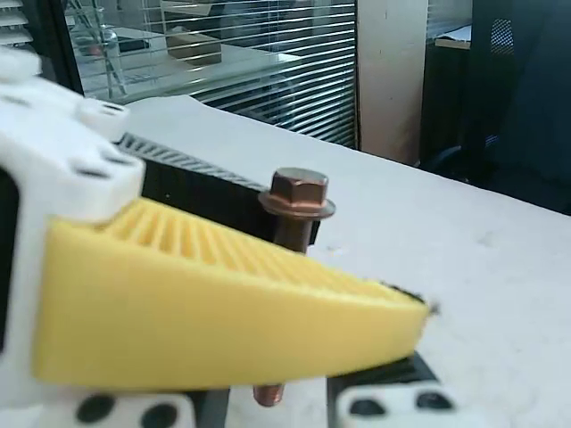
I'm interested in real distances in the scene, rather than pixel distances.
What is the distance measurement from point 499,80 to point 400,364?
2.158ft

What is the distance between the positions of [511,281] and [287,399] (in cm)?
20.8

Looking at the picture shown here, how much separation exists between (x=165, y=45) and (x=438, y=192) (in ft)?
2.827

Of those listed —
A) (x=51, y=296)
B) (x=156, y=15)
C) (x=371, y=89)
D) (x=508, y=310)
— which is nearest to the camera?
(x=51, y=296)

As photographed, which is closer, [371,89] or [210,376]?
[210,376]

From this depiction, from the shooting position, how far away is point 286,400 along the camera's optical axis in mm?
241

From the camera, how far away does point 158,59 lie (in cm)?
102.6

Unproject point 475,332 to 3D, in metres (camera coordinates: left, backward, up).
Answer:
(-0.127, -0.281, -0.082)

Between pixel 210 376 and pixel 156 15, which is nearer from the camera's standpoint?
pixel 210 376

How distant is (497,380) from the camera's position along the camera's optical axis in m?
0.249

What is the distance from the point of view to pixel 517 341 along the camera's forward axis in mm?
274

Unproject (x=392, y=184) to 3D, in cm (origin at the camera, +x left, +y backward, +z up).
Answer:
(-11.6, -47.2, 3.5)

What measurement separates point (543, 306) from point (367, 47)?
4.354 ft

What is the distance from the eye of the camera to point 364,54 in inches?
57.22

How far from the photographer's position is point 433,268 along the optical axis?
339 mm

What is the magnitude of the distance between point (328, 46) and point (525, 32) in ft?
3.079

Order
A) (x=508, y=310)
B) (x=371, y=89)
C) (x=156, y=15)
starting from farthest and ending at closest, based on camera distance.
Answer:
(x=371, y=89) > (x=156, y=15) > (x=508, y=310)

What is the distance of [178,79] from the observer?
42.44 inches

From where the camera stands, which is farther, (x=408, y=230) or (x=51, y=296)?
(x=408, y=230)

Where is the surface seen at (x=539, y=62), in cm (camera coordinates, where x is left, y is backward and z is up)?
(-33.4, -54.6, 20.5)

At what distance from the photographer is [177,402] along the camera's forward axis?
0.234ft

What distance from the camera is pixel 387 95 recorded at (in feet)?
5.265

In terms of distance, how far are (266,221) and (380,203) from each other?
321mm
